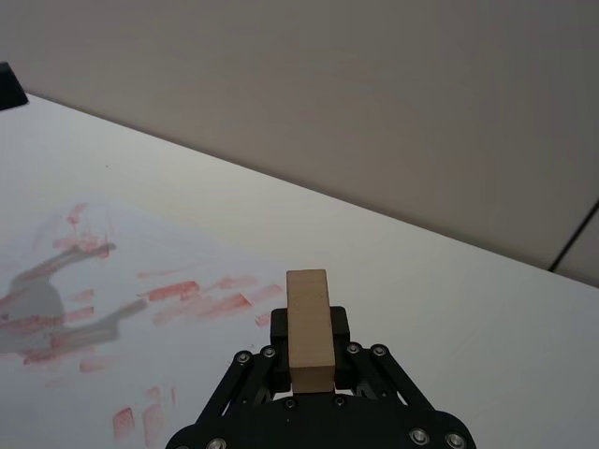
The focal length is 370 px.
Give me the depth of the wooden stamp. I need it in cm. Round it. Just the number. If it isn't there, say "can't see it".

14

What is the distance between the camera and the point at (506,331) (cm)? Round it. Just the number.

32

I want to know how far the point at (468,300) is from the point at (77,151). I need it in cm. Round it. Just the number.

49

